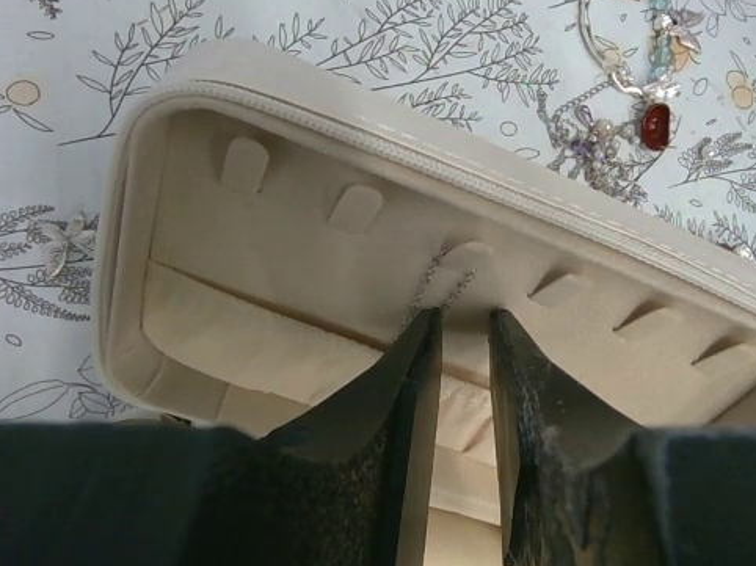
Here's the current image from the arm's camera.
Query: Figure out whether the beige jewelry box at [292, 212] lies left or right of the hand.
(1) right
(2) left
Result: (2)
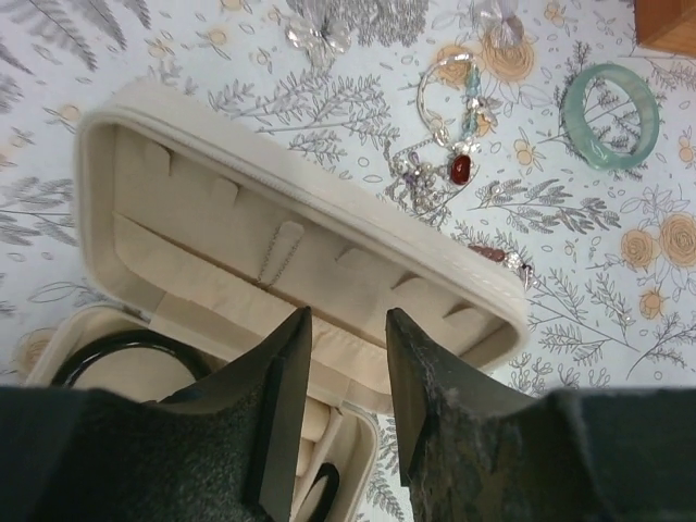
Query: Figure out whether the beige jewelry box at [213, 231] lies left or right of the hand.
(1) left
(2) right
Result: (1)
